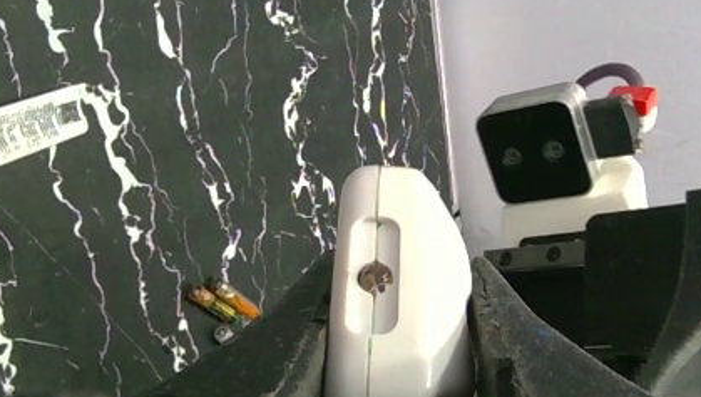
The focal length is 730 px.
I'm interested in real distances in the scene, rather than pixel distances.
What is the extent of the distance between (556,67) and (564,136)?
1.585 ft

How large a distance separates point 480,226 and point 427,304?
760mm

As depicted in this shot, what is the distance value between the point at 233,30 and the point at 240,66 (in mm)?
23

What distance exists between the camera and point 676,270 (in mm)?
230

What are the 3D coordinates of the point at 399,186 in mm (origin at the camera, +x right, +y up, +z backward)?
(8, 2, -112)

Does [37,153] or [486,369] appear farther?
[37,153]

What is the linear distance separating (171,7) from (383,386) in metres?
0.36

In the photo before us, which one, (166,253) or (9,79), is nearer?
(9,79)

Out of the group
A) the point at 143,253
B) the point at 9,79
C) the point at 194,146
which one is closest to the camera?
the point at 9,79

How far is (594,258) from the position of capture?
24.9 centimetres

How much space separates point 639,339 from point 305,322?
163 millimetres

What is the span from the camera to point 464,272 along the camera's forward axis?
110 millimetres

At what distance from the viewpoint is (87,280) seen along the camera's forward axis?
1.252 feet

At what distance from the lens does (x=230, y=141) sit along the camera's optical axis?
0.47m

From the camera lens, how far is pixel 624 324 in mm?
234

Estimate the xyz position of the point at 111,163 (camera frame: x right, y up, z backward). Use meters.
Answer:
(-0.123, 0.019, -0.388)

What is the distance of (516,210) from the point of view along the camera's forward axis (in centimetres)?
29.7

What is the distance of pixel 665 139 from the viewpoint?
69.1cm

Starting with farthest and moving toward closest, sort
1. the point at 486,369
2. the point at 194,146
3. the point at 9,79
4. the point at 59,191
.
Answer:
the point at 194,146 > the point at 59,191 > the point at 9,79 > the point at 486,369

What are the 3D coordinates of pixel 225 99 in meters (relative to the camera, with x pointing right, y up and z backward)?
(-0.077, 0.062, -0.458)

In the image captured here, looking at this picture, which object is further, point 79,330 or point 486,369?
point 79,330

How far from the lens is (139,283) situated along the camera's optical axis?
0.41m

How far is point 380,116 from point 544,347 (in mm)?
545
